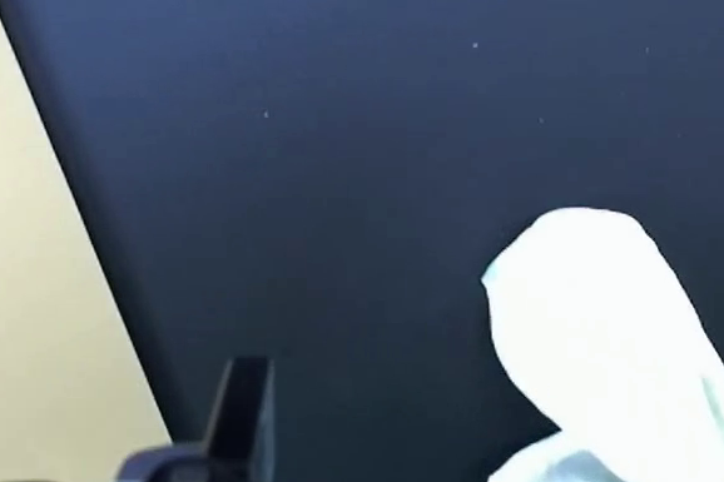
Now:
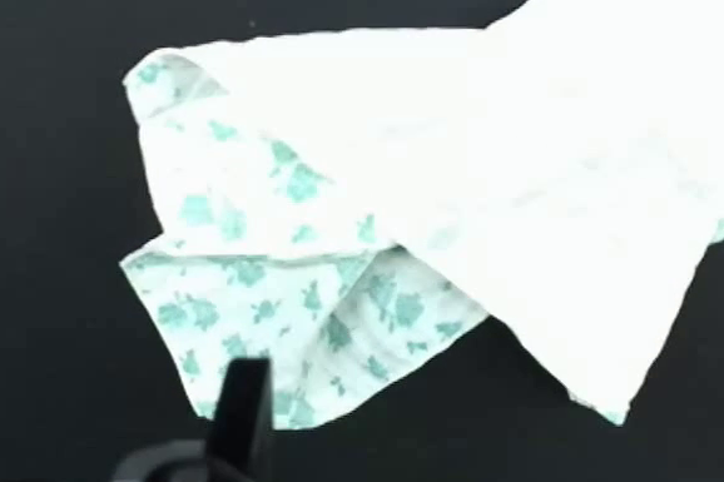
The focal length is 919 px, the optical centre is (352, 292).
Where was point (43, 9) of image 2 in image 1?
[416, 169]
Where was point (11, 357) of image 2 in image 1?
[446, 386]
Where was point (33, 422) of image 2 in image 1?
[469, 421]
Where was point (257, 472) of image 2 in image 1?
on the gripper
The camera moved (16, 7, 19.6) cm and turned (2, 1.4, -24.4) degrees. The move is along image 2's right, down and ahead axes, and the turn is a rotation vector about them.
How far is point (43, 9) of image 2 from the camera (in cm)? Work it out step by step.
Match in image 1: (416, 169)
Lens distortion: small
With the camera's turn undone = (416, 169) rotated by (-2, -1.4, 24.4) degrees = (432, 233)
Disparity in x = 432 - 43 = 389 px
Pixels from centre = 432 - 352 = 80 px
Depth = (focal length * move right - pixels from centre * move ahead) / disparity = (919 * 16 - 80 * 19.6) / 389 = (14704 - 1568) / 389 = 13136 / 389 = 33.8 cm
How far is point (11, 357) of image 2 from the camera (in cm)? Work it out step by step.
Match in image 1: (446, 386)
Lens distortion: small
With the camera's turn undone = (446, 386) rotated by (-2, -1.4, 24.4) degrees = (370, 443)
Disparity in x = 370 - 11 = 359 px
Pixels from centre = 370 - 352 = 18 px
Depth = (focal length * move right - pixels from centre * move ahead) / disparity = (919 * 16 - 18 * 19.6) / 359 = (14704 - 352.8) / 359 = 14351.2 / 359 = 40.0 cm
